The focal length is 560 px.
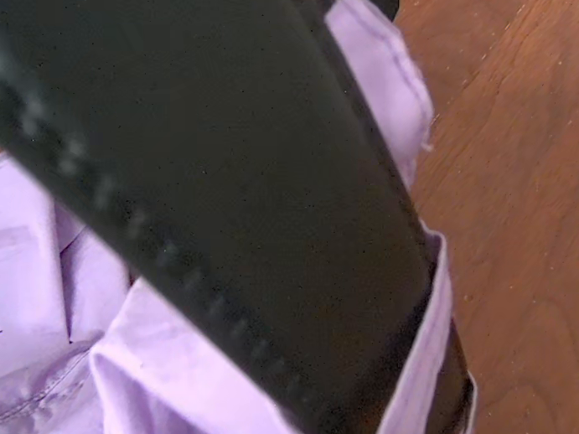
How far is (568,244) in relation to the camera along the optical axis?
268mm

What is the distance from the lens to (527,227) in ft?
0.902

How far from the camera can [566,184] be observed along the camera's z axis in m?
0.278

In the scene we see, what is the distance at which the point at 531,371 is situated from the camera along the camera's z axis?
0.831ft

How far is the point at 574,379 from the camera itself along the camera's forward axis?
24.8cm

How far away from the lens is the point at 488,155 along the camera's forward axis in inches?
11.45

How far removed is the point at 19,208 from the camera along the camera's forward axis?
30.9cm

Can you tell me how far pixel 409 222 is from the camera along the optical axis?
80mm
